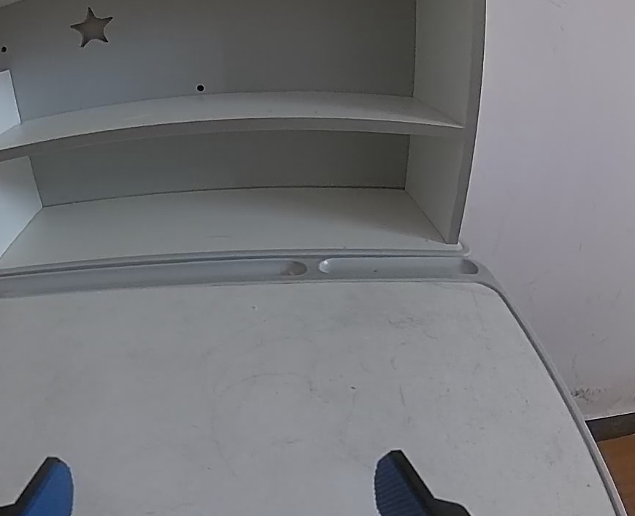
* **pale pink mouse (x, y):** Can't see any pale pink mouse.
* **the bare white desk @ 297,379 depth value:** 28 centimetres.
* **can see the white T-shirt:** False.
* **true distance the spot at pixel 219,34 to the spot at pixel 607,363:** 97 centimetres.
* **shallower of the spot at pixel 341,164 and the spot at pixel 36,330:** The spot at pixel 36,330.
